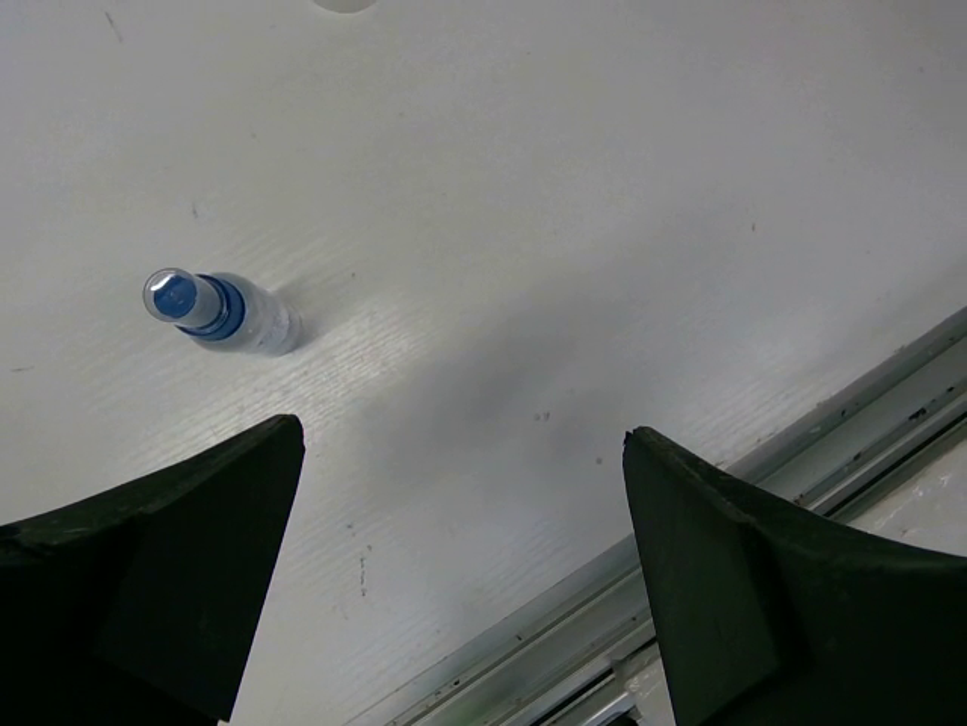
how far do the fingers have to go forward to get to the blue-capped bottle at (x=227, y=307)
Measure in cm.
Approx. 6.4 cm

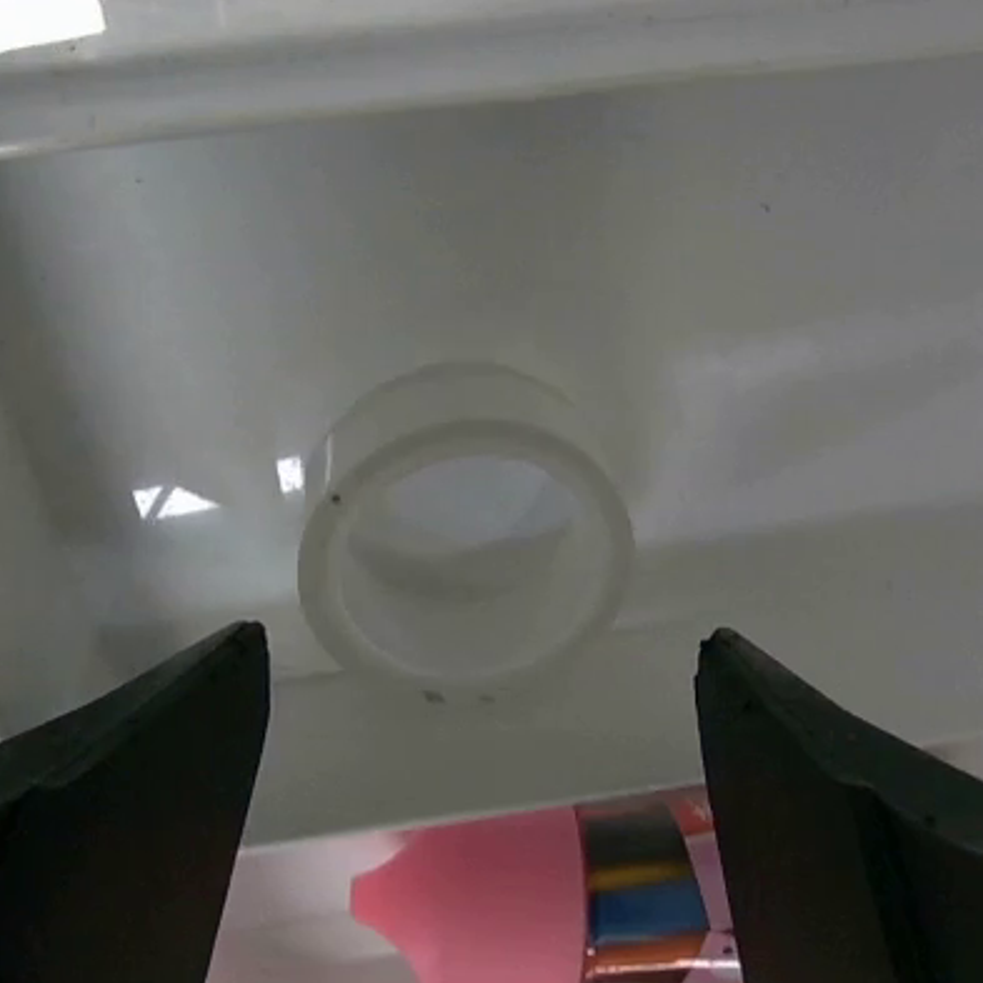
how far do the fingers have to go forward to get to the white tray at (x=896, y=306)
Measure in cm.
Approx. 4.3 cm

